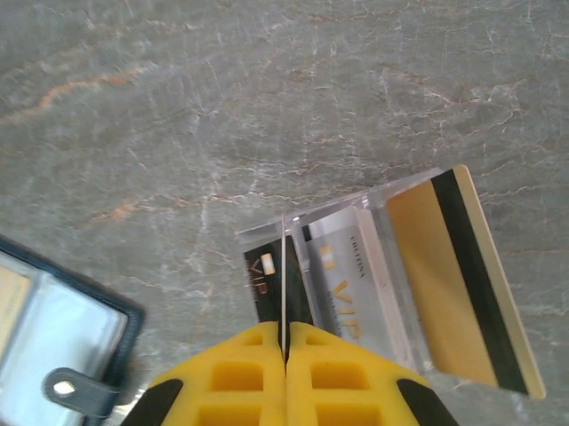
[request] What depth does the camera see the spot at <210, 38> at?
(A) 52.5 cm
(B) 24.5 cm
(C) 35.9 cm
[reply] (B)
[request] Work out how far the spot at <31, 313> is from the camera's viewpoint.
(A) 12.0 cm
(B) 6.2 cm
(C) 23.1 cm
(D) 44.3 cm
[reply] (C)
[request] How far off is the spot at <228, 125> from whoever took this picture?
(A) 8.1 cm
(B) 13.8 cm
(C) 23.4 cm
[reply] (C)
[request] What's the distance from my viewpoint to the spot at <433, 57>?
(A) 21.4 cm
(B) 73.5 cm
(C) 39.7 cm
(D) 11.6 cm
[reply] (A)
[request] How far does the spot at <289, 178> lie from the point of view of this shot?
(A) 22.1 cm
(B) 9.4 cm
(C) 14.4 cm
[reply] (A)
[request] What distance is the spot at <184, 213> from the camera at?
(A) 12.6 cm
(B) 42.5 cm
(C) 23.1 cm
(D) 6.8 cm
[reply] (C)
